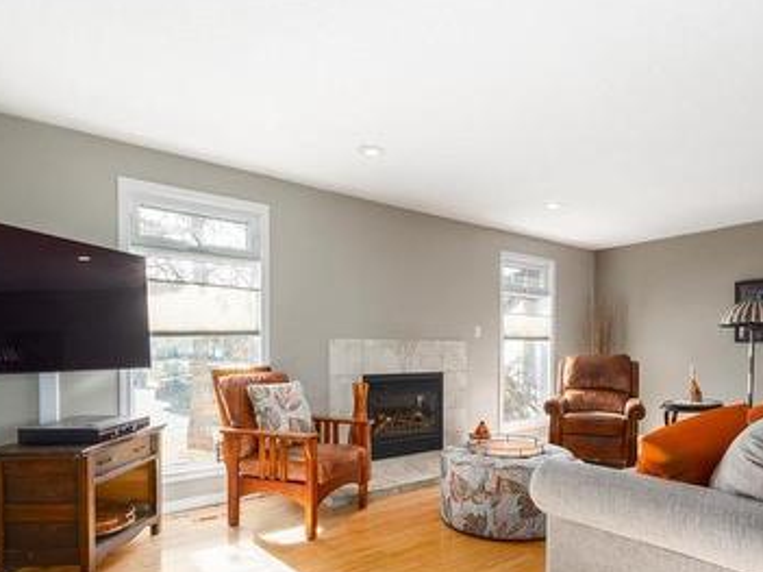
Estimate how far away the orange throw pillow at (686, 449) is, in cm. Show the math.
Edge pixels: (637, 458), (747, 424)
Actual span ≈ 39.1 cm
Span in the image = √((747 - 637)² + (458 - 424)²) = 115 px
Focal length ≈ 520 px
Distance = focal length · actual span / span in the image = 520 · 39.1 / 115 = 176.8 cm
